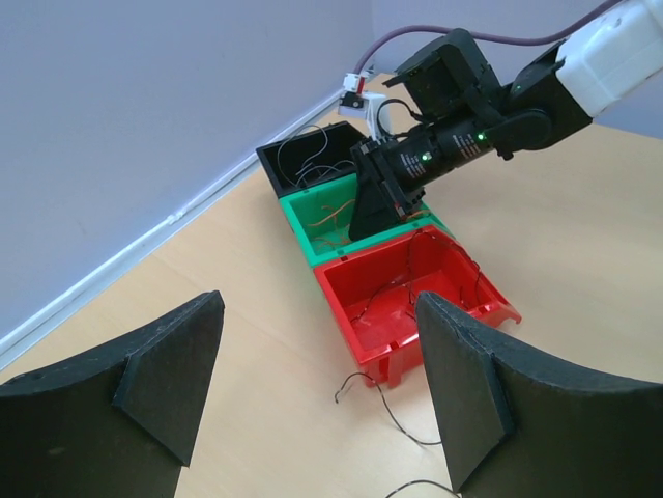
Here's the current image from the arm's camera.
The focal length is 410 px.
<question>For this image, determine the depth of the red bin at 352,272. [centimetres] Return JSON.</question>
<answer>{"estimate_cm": 43.2}</answer>
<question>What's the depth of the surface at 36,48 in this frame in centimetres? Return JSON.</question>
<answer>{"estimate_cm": 41.0}</answer>
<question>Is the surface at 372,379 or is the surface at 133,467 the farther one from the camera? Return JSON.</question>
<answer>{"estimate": "surface at 372,379"}</answer>
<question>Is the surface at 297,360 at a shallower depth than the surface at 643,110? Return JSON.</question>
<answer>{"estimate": true}</answer>
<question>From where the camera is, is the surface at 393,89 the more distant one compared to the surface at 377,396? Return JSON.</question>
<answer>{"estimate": true}</answer>
